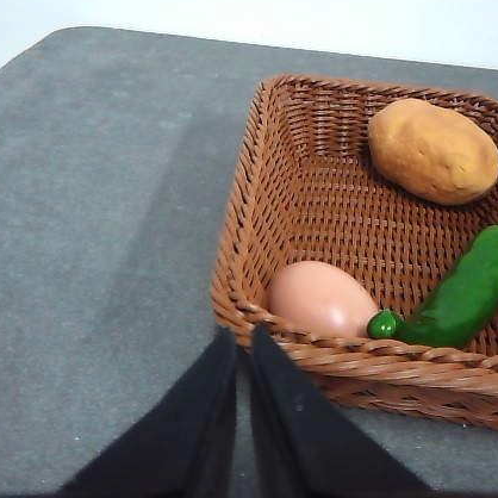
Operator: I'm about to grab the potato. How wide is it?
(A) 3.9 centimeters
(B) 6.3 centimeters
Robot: B
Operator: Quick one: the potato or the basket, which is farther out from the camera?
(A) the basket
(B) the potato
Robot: A
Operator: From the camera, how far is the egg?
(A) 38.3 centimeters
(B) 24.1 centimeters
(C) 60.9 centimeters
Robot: B
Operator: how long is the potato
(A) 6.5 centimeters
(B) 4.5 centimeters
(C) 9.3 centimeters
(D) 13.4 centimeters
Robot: C
